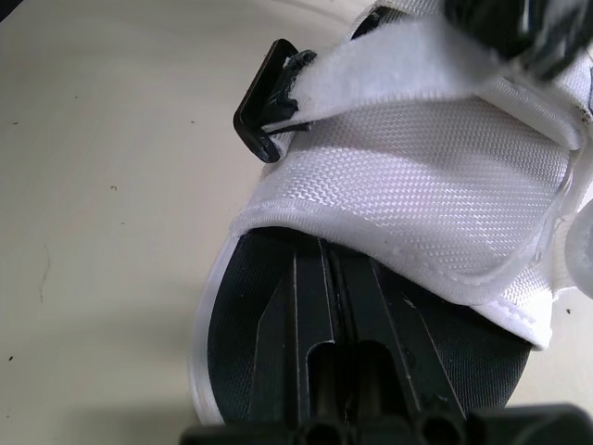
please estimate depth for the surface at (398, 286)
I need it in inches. 3 inches.
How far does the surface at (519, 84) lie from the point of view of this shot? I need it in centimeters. 9 centimeters.
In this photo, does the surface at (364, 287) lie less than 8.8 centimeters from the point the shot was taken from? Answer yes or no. Yes.
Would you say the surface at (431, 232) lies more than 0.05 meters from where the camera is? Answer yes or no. Yes.
